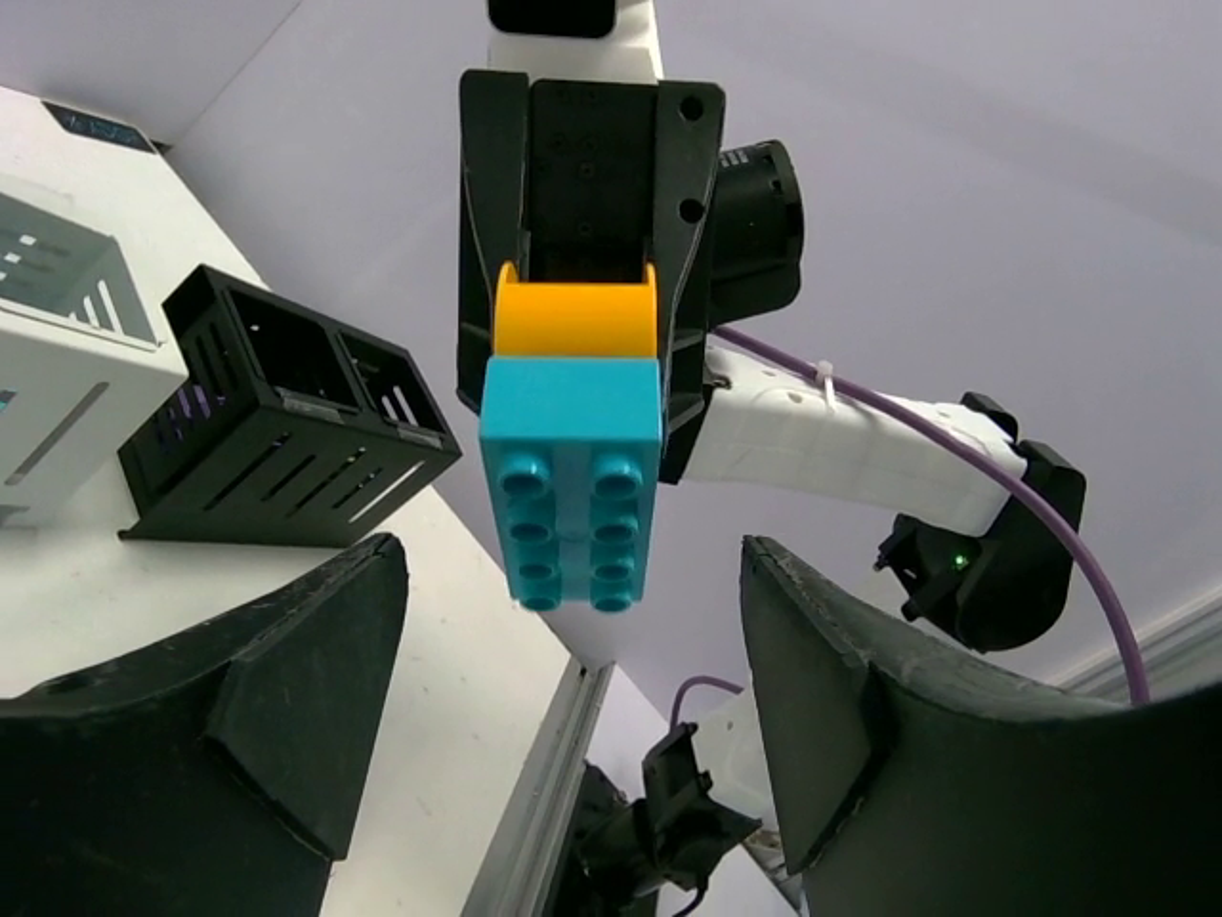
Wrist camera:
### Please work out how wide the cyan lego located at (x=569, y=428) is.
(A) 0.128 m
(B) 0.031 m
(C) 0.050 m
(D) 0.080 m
B

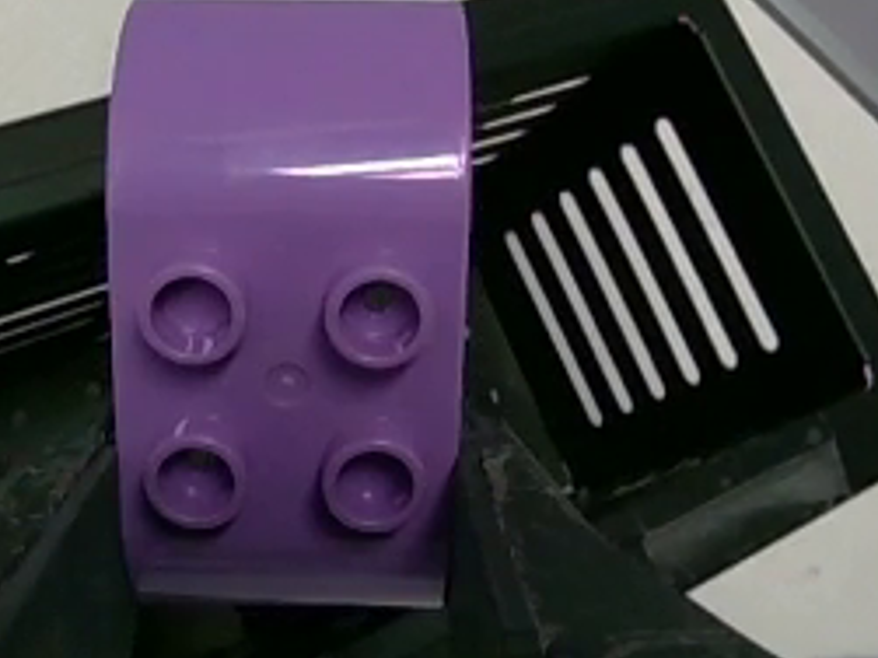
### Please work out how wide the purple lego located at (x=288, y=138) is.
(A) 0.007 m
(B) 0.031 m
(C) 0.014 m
B

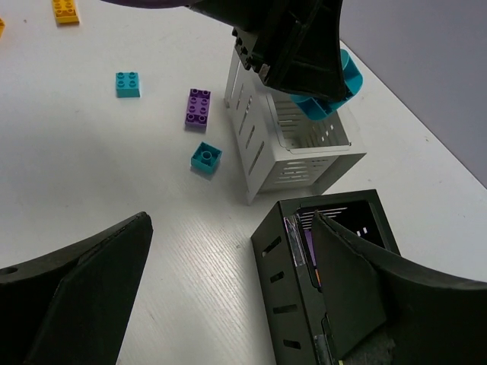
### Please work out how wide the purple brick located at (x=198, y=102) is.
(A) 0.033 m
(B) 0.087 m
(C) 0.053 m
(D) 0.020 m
A

